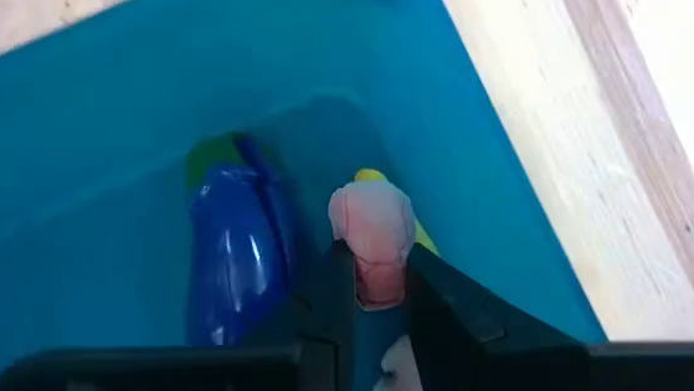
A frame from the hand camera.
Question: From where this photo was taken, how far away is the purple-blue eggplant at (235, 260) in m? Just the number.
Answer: 0.118

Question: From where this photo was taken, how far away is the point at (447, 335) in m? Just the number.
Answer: 0.072

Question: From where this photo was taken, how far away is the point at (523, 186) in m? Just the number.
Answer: 0.143

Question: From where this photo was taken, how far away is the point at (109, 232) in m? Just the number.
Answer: 0.144

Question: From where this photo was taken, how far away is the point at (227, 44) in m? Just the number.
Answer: 0.142

